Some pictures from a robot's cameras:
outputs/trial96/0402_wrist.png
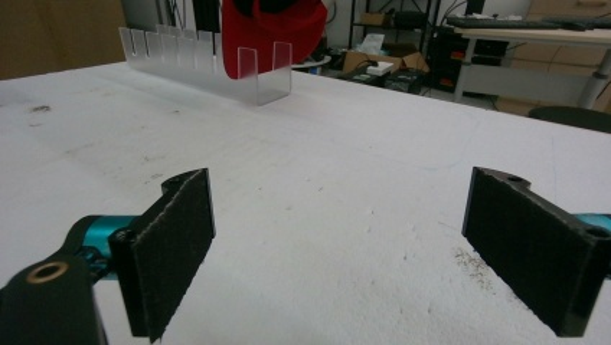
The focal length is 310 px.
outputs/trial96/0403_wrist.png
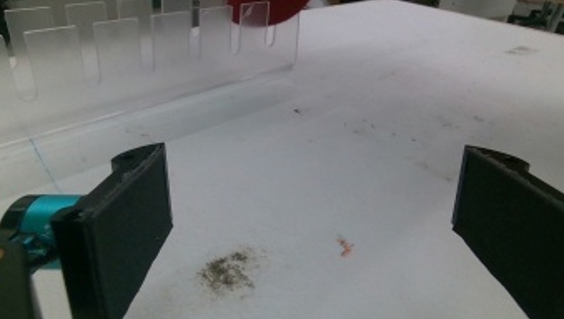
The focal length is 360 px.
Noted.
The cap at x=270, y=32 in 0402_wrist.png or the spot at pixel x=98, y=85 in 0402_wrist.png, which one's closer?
cap at x=270, y=32 in 0402_wrist.png
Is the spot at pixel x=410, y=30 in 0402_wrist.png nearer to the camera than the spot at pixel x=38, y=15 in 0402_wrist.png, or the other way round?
spot at pixel x=38, y=15 in 0402_wrist.png
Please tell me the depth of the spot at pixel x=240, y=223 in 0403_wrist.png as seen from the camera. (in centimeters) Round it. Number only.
18
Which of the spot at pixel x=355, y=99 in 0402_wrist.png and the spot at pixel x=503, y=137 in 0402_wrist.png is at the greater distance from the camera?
spot at pixel x=355, y=99 in 0402_wrist.png
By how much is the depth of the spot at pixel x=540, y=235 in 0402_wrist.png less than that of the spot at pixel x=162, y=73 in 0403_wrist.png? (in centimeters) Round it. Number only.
20
